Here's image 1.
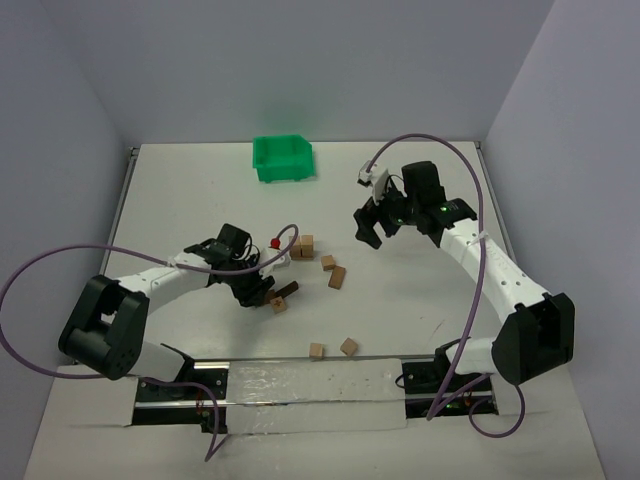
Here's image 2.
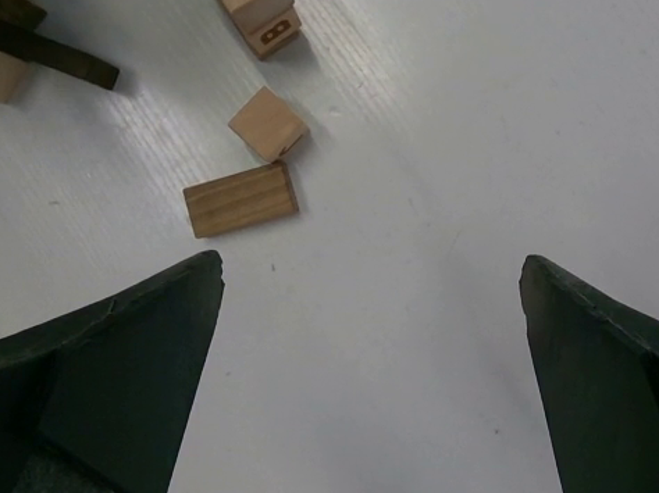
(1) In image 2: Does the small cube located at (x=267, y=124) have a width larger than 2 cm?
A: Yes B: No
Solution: A: Yes
